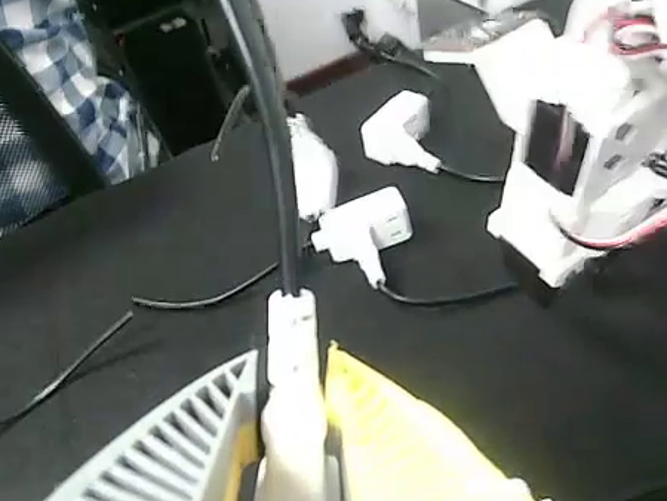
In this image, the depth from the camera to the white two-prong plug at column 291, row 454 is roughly 117 millimetres.
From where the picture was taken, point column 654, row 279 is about 350 millimetres away.
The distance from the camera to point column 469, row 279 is 377 millimetres.
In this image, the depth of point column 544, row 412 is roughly 313 millimetres.
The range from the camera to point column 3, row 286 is 464 millimetres.
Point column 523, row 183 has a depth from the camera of 282 millimetres.
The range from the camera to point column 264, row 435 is 118 millimetres.
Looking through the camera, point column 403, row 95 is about 472 millimetres away.
